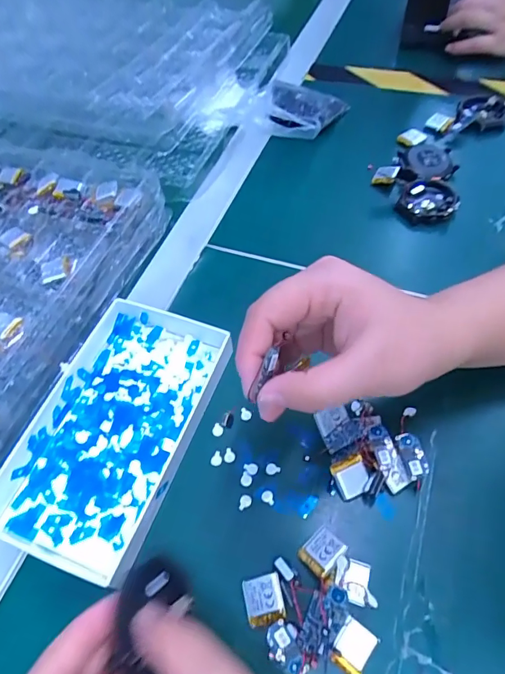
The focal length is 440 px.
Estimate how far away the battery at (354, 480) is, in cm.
27.3
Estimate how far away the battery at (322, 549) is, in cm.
25.3
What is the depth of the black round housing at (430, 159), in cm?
42.3
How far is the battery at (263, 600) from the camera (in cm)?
24.5
